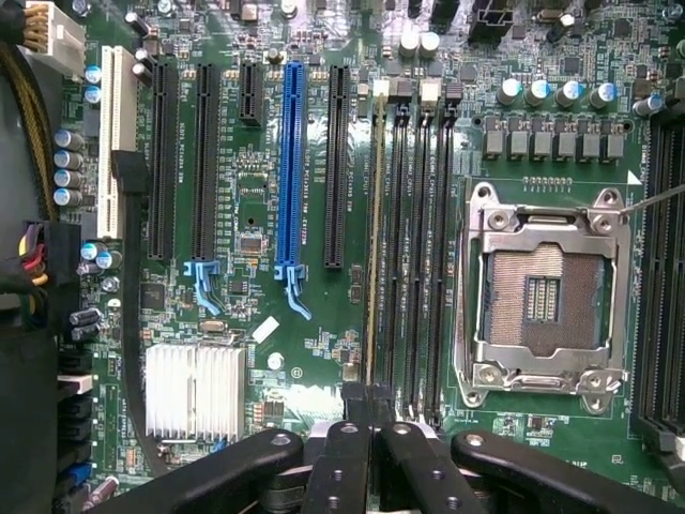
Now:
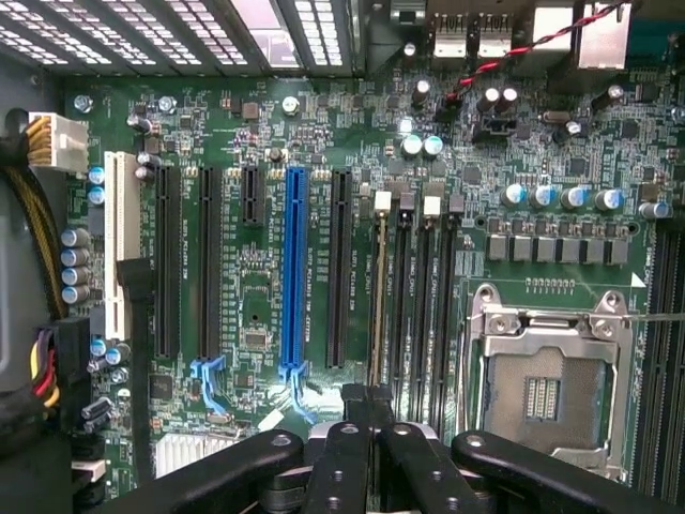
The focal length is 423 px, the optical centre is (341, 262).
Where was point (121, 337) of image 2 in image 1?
[113, 235]
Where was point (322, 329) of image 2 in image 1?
[319, 231]
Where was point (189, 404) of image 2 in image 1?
[182, 313]
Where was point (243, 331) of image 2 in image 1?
[238, 235]
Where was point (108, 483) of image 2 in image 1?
[95, 400]
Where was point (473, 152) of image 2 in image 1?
[469, 52]
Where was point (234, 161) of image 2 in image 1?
[233, 63]
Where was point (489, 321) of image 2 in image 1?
[488, 217]
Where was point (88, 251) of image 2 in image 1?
[82, 156]
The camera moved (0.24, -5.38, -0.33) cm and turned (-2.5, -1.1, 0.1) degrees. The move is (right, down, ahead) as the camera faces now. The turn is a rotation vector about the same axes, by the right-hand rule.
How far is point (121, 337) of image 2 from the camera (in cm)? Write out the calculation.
Match in image 1: (113, 235)
Lens distortion: small
Corrected for the turn = (113, 235) rotated by (2.5, 1.1, -0.1) degrees = (122, 217)
Parallax in y = 217 - 337 = -120 px
Pixels from centre = 217 - 262 = -45 px
Depth = (focal length × move down - pixels from centre × move ahead) / parallax = (423 × (-5.38) - (-45) × (-0.33)) / (-120) = (-2275.74 - 14.85) / (-120) = -2290.59 / (-120) = 19.1 cm
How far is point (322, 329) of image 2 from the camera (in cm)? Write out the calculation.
Match in image 1: (319, 231)
Lens distortion: small
Corrected for the turn = (319, 231) rotated by (2.5, 1.1, -0.1) degrees = (327, 212)
Parallax in y = 212 - 329 = -117 px
Pixels from centre = 212 - 262 = -50 px
Depth = (focal length × move down - pixels from centre × move ahead) / parallax = (423 × (-5.38) - (-50) × (-0.33)) / (-117) = (-2275.74 - 16.5) / (-117) = -2292.24 / (-117) = 19.6 cm
